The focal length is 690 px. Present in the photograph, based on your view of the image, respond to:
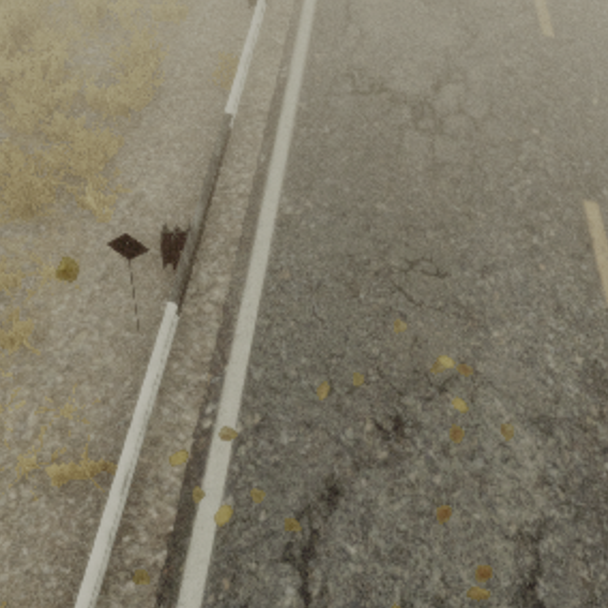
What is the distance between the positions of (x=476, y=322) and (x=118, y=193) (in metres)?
4.03

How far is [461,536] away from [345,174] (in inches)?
157

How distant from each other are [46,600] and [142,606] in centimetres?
68

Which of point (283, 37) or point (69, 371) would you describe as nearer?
point (69, 371)

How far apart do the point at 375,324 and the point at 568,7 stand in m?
7.15

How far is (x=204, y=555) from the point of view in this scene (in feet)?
17.5

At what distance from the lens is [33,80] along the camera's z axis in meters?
8.19

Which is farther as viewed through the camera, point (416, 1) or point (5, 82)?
point (416, 1)

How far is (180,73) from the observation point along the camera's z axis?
877 centimetres

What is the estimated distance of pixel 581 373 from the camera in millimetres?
6400

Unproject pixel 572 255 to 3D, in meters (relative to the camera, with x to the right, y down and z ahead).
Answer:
(2.88, -0.55, 7.23)

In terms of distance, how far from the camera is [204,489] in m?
5.62

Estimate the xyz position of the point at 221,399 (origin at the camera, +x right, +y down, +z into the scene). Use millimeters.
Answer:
(-696, 771, 6064)

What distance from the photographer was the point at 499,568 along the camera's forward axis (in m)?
5.38

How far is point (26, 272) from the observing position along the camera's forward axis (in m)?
6.77

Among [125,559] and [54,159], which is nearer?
[125,559]

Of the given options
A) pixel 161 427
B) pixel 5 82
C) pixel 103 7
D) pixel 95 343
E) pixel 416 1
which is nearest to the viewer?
pixel 161 427

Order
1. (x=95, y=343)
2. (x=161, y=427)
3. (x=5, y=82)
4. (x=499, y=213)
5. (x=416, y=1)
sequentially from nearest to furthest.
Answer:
1. (x=161, y=427)
2. (x=95, y=343)
3. (x=499, y=213)
4. (x=5, y=82)
5. (x=416, y=1)

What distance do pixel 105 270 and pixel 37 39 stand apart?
332cm

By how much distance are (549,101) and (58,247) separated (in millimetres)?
6384

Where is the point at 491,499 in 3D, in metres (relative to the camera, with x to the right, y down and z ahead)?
(1.50, 1.51, 5.66)

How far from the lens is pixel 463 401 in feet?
20.1

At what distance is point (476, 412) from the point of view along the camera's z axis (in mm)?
6092
